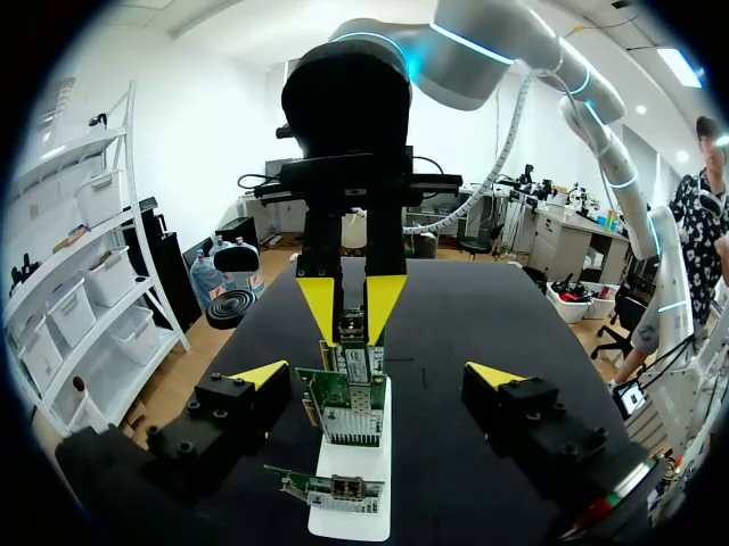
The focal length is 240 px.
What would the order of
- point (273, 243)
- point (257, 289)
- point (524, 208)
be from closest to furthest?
point (257, 289)
point (524, 208)
point (273, 243)

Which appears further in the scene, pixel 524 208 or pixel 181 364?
pixel 524 208

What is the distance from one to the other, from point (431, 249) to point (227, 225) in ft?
7.10

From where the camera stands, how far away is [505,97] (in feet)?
6.74

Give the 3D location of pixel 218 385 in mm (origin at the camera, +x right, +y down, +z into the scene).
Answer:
(-53, 36, 62)

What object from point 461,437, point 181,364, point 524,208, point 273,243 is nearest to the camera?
point 461,437

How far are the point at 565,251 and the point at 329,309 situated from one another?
2.08 meters

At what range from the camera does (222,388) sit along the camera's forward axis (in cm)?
6.1

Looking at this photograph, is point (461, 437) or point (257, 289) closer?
point (461, 437)

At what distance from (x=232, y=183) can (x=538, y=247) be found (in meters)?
3.21

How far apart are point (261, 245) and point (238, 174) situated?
0.98 m

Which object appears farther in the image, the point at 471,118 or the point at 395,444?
the point at 471,118

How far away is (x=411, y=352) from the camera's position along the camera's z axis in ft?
1.21

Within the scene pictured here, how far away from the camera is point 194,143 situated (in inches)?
60.25

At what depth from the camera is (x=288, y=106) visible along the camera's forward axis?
0.311ft

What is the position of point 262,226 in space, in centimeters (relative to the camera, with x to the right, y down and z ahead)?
(-155.0, -70.5, 298.7)

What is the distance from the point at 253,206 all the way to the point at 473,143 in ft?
9.44

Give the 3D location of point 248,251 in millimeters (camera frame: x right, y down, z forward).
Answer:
(-703, -146, 1196)

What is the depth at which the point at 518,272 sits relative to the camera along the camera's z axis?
606mm

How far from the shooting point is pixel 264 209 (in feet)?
9.75

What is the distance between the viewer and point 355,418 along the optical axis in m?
0.18

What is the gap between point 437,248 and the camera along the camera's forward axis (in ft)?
9.26

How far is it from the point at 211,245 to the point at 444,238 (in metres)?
2.75
